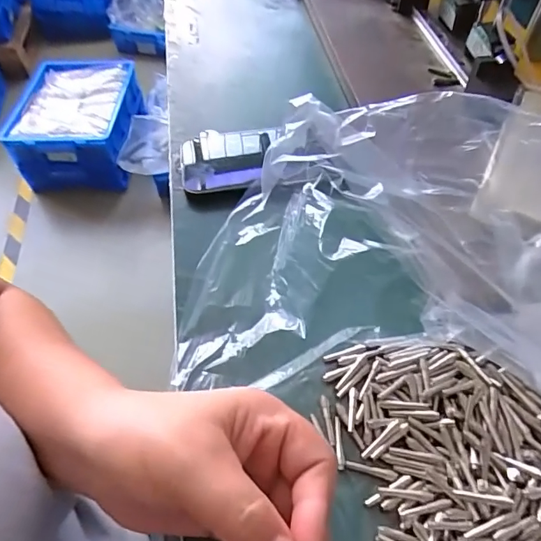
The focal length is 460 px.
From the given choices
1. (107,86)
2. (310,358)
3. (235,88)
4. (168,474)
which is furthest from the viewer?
(107,86)

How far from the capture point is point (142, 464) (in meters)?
0.209

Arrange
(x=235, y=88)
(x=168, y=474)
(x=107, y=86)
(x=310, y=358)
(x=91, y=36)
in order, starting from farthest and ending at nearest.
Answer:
(x=91, y=36), (x=107, y=86), (x=235, y=88), (x=310, y=358), (x=168, y=474)

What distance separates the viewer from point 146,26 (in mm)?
1908

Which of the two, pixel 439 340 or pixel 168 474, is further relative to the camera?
pixel 439 340

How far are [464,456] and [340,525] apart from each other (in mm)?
79

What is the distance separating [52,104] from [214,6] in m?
1.034

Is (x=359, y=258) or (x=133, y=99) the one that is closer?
(x=359, y=258)

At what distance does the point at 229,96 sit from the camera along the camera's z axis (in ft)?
1.591

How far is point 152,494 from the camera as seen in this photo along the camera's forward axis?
21.3cm

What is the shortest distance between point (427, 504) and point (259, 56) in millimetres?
482

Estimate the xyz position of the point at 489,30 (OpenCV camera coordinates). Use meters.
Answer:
(0.229, -0.252, 0.450)

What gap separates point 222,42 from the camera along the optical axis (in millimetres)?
568

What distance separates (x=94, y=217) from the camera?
59.29 inches

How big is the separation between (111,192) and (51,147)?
8.40 inches

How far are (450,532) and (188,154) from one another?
1.155 ft

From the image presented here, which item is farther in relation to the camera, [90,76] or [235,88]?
[90,76]

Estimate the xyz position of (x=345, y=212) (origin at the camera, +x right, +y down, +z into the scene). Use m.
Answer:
(0.050, -0.038, 0.299)

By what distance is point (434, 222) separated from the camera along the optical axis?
28.1cm

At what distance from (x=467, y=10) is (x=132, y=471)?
0.530 metres

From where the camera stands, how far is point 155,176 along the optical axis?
4.449 ft

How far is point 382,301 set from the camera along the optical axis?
0.965ft

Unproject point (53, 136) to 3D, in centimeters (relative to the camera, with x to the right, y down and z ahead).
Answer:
(-61.9, -38.7, 134.1)
